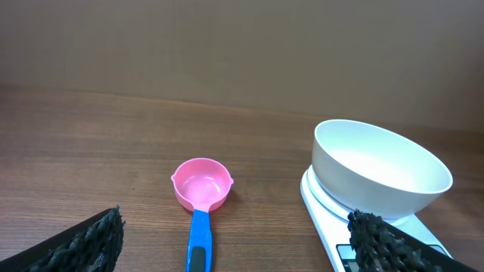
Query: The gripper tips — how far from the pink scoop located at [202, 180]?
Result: 0.273 m.
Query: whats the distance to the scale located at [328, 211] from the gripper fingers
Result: 0.251 m.
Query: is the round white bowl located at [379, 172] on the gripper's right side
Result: Yes.
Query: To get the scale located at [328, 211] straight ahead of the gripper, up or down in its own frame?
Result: Down.
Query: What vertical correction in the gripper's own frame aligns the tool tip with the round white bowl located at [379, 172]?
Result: 0.145 m down.
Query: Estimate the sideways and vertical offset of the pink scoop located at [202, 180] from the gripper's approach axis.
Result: 0.060 m left, then 0.143 m down.
